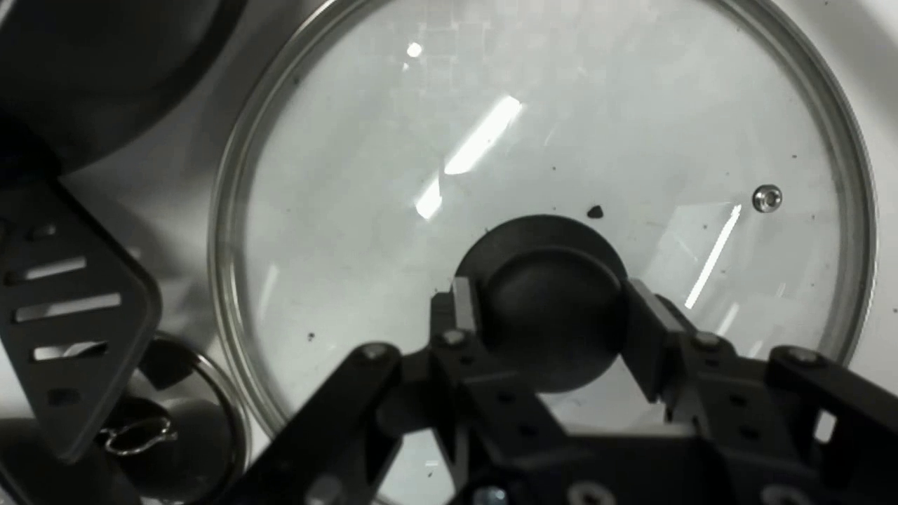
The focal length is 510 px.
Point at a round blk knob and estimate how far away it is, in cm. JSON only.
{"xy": [555, 309], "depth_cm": 14.3}
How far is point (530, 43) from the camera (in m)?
0.186
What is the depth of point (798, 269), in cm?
19.4
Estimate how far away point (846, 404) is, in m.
0.103
